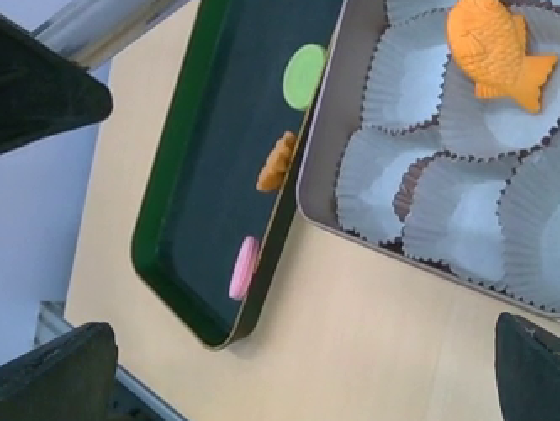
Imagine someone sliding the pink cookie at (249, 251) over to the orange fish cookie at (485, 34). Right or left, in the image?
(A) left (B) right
B
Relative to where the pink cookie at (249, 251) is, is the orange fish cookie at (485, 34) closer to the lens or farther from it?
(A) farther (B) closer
B
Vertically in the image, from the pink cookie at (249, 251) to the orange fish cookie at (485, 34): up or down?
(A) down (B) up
B
